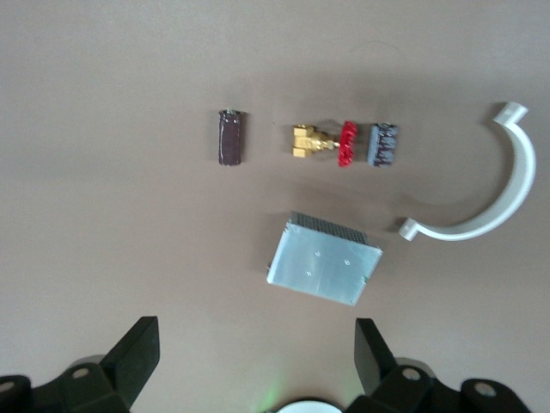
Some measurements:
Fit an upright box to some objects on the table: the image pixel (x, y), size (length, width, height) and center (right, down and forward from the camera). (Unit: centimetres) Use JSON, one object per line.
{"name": "black cylindrical capacitor", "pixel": [230, 121], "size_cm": [6.1, 2.6, 2.6], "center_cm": [-5.2, -8.3, 40.2]}
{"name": "brass valve", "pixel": [308, 141], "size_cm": [5.2, 3.4, 2.9], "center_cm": [4.8, -7.9, 39.7]}
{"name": "white curved handle", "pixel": [520, 183], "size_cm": [19.3, 9.8, 2.7], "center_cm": [25.5, -2.0, 41.4]}
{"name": "silver metal box", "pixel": [321, 258], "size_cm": [13.0, 10.1, 3.8], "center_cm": [6.5, 6.9, 45.9]}

